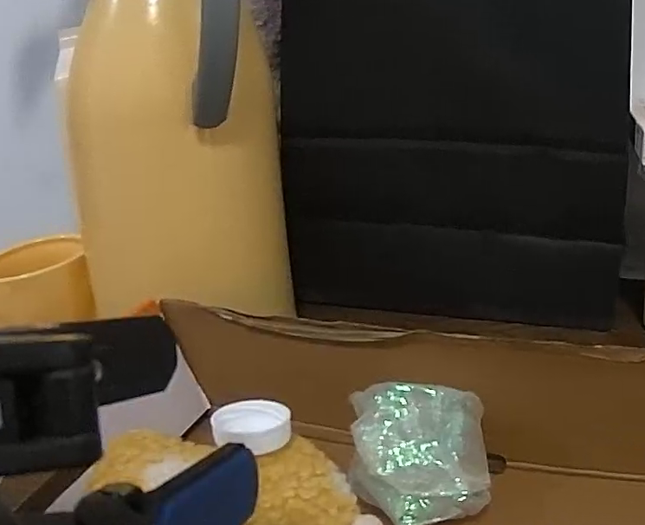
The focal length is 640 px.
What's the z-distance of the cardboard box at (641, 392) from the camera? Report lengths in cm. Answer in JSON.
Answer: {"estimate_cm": 25.1}
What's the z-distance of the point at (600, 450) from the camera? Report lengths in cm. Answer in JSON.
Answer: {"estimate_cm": 26.9}
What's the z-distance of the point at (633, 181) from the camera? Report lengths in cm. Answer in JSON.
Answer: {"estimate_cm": 39.8}
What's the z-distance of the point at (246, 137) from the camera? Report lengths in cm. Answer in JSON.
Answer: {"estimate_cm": 37.8}
